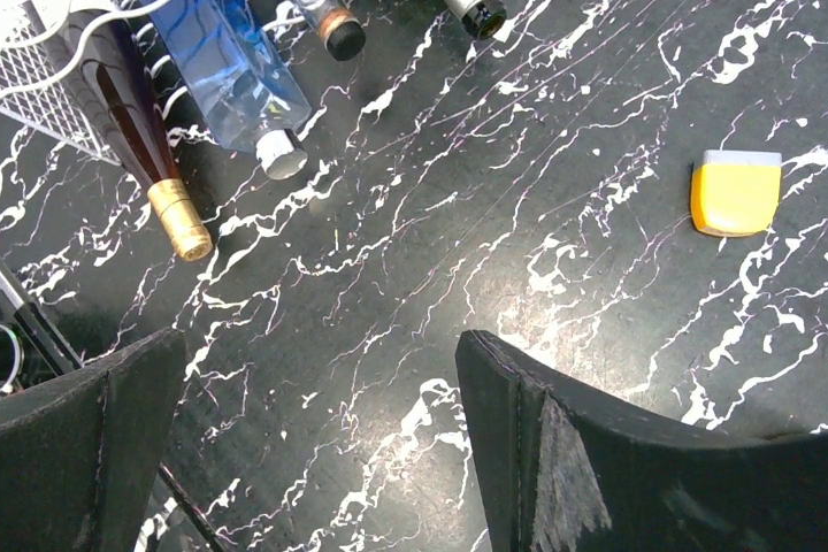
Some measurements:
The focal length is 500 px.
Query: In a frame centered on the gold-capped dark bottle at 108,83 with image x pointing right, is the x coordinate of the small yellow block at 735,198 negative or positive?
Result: positive
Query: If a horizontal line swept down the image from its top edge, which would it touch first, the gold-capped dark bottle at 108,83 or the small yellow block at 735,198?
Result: the gold-capped dark bottle
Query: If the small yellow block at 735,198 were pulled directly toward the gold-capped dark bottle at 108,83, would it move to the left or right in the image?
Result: left
